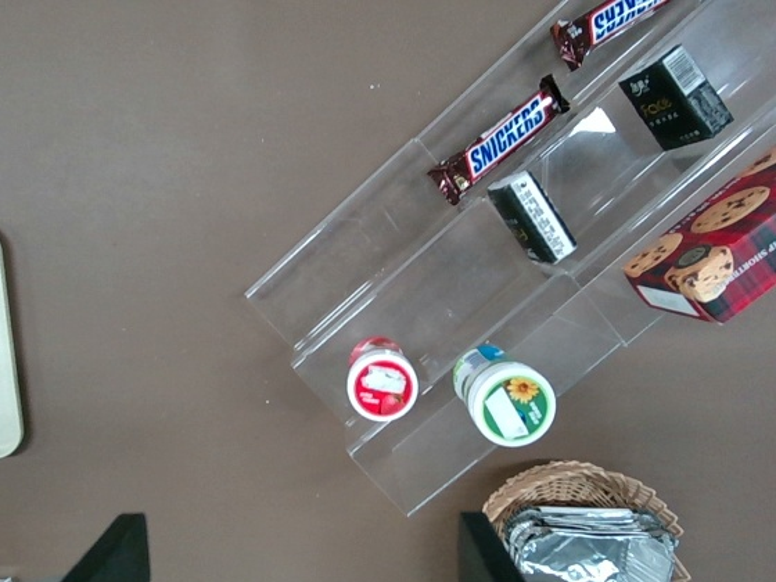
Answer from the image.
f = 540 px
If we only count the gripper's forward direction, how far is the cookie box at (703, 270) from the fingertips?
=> 19 cm.
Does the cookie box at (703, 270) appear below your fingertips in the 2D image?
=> No.
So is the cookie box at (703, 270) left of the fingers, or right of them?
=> Right.
